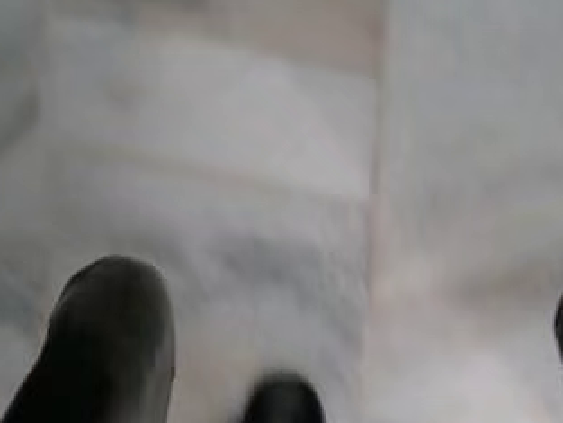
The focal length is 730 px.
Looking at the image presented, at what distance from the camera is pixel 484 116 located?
62.5 centimetres

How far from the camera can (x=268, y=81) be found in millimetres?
628

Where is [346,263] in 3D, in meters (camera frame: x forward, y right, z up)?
(0.607, 0.054, -0.045)

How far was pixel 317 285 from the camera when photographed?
0.60 metres

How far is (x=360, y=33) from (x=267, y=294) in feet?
0.78

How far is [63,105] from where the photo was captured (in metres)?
0.63

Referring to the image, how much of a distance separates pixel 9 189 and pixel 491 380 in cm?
44.0

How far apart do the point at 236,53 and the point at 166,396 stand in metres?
0.56

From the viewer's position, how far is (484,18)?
635 mm

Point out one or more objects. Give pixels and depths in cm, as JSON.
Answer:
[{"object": "marble floor", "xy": [542, 85], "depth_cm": 62.8}]

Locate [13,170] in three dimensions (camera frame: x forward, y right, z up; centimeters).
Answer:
(61.9, -23.1, 3.5)

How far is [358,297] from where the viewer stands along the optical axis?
60.3 cm

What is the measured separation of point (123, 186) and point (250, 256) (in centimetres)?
12.4

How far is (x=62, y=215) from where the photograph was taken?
61.3 centimetres

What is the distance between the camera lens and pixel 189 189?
0.61 m
